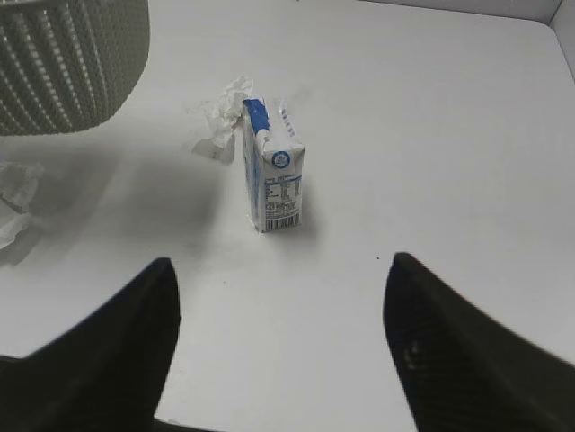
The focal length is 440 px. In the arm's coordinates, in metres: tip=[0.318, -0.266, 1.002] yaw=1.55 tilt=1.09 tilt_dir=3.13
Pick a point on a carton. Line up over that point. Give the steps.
Carton: pixel (273, 166)
Going straight down, the gripper lands: below the picture
Offset right in the picture: about -0.007 m
Offset up in the picture: about 0.162 m
Picture right, in the arm's axes = (cos(yaw), sin(yaw)) = (cos(1.55), sin(1.55)) = (0.021, 1.000)
Picture up, in the arm's axes = (-sin(yaw), cos(yaw)) = (-1.000, 0.021)
Move = offset right * picture right + offset up * picture up = -0.007 * (0.021, 1.000) + 0.162 * (-1.000, 0.021) = (-0.162, -0.004) m
Target = tip + move = (0.318, -0.266) + (-0.162, -0.004) = (0.156, -0.270) m
Distance to move = sqrt((-0.162)^2 + (-0.004)^2) = 0.162 m
Lined up before moving (within 0.02 m)? 0.162 >= 0.02, so no
